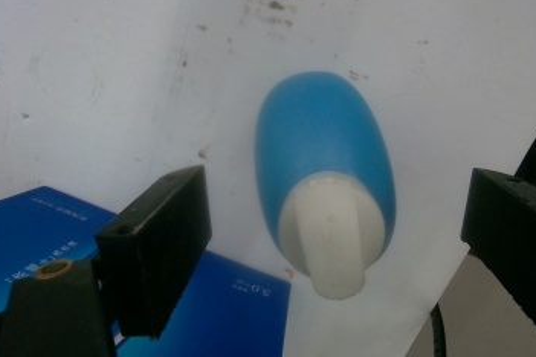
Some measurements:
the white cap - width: 32 millimeters
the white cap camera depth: 92 millimeters
